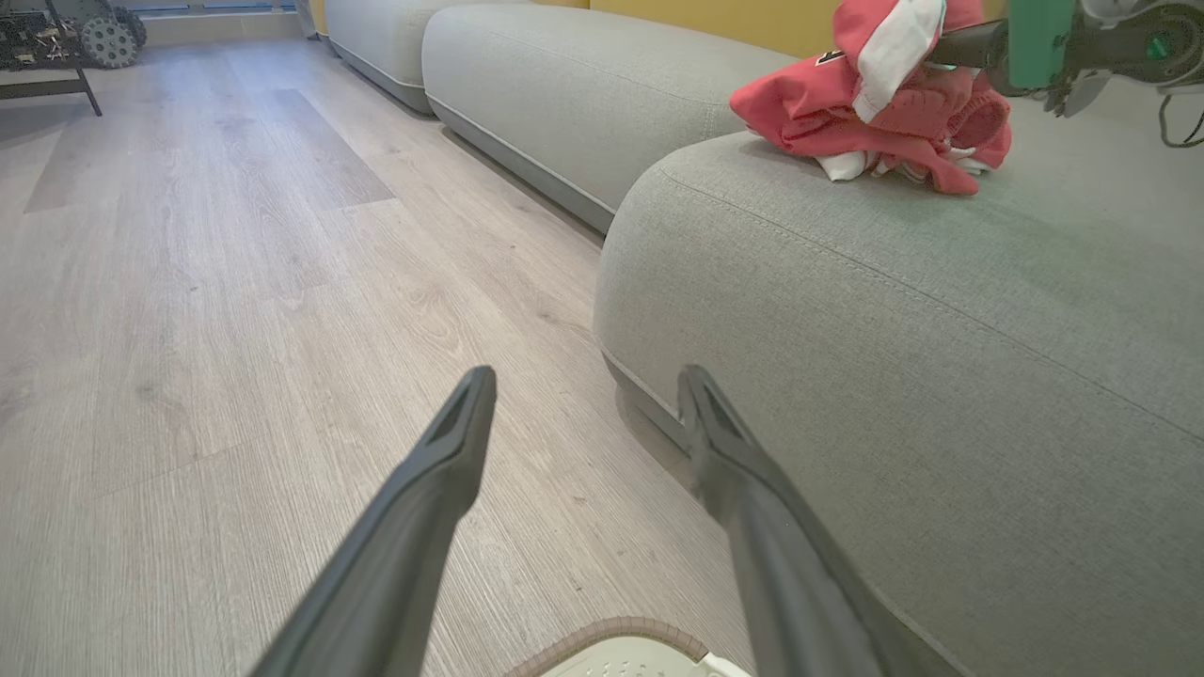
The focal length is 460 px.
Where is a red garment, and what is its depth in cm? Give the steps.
Location: (859, 100)
Edge pixels: (732, 97), (1002, 97)
Size in the image = 1002 - 732 = 270 px
Actual size: about 21.2 cm
Depth = focal length * actual size / size in the image = 460 * 21.2 / 270 = 36.1 cm
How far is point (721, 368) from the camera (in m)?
0.41
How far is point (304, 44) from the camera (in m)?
2.55
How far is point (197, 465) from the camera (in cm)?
52.0
